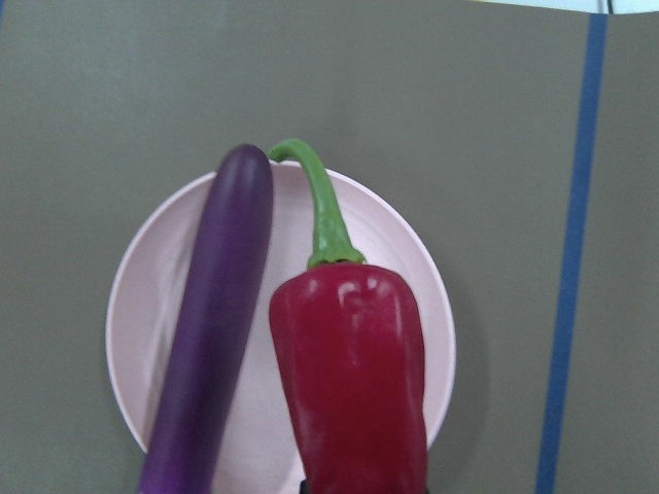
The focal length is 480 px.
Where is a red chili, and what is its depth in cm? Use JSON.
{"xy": [344, 319], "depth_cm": 12.0}
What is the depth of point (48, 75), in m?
0.325
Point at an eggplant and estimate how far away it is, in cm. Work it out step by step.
Location: (230, 251)
Endpoints: (179, 315), (248, 331)
Apparent size = sqrt((248 - 179)^2 + (331 - 315)^2) = 71 px
Real size ≈ 3.6 cm
Distance from the camera = focal length * real size / apparent size = 480 * 3.6 / 71 = 24.3 cm
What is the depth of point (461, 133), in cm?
28.6
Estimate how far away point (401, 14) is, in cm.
29.5
